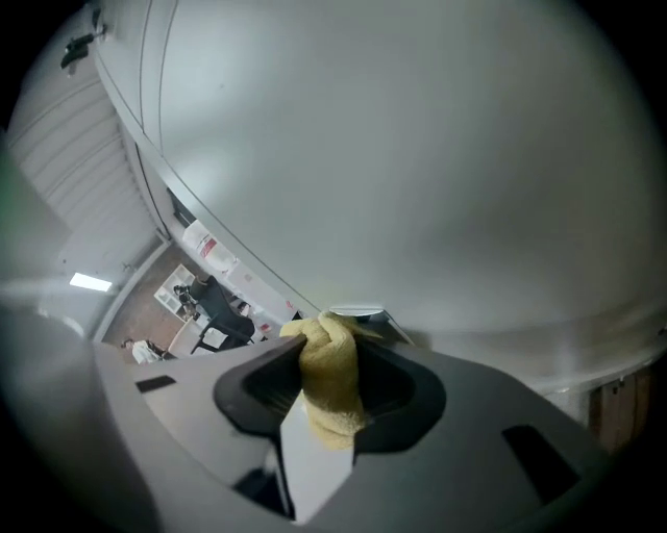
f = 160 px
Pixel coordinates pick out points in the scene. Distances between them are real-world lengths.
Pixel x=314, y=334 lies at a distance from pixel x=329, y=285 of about 40 millimetres.
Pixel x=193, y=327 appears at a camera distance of 1348 millimetres.
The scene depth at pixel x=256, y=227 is 68 millimetres.
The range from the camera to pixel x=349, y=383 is 78 millimetres.
